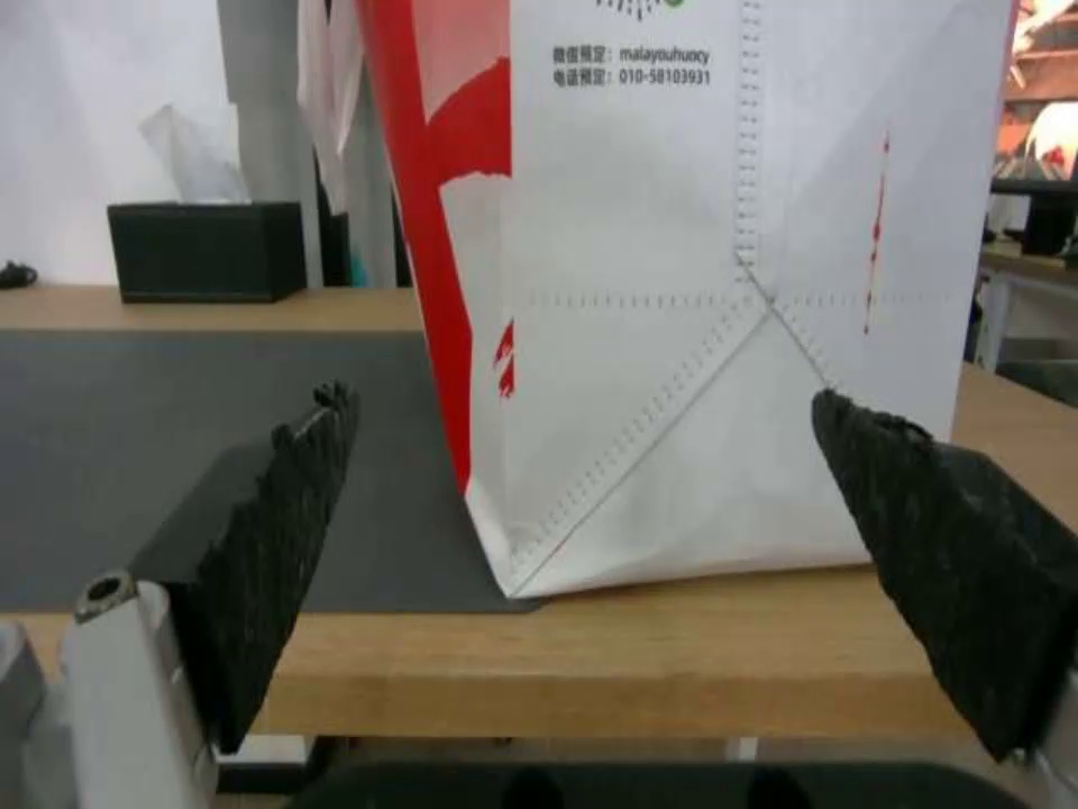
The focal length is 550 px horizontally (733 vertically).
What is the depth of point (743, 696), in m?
0.190
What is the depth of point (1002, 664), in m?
0.078
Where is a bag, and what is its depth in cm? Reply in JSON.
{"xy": [720, 292], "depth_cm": 19.8}
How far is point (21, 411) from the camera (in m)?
0.406
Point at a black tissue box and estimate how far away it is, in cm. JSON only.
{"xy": [209, 250], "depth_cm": 70.2}
